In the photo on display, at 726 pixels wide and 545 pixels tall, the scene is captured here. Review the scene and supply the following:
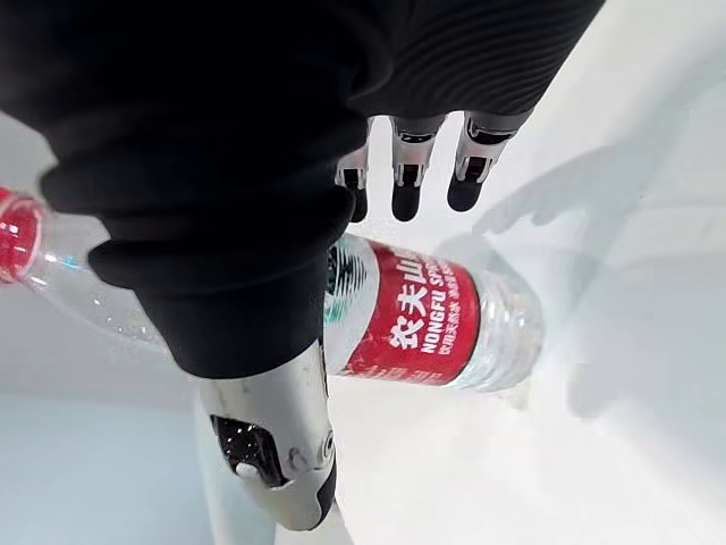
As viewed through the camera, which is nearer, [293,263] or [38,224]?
[293,263]

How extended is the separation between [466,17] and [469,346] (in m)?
0.102

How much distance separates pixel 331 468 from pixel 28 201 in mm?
116

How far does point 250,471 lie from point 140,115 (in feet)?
0.205

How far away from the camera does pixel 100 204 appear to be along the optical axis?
0.040 metres

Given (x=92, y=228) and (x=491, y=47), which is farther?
(x=92, y=228)

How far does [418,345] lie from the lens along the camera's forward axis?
0.417 feet

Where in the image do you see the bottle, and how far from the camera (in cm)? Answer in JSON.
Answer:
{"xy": [437, 326], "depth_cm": 12.6}

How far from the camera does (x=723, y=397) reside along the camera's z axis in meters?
0.098

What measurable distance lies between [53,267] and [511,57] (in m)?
0.116

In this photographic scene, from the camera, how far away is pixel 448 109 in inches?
2.60

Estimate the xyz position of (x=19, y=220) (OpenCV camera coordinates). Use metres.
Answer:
(-0.091, -0.018, 0.093)

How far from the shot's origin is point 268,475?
6.8 cm

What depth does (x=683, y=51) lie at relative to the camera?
0.366 ft

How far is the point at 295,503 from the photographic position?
0.234 feet

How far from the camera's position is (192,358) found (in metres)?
0.052

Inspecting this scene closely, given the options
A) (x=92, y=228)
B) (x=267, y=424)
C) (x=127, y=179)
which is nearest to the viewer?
(x=127, y=179)

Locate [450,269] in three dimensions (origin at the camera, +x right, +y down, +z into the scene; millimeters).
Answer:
(40, -6, 139)
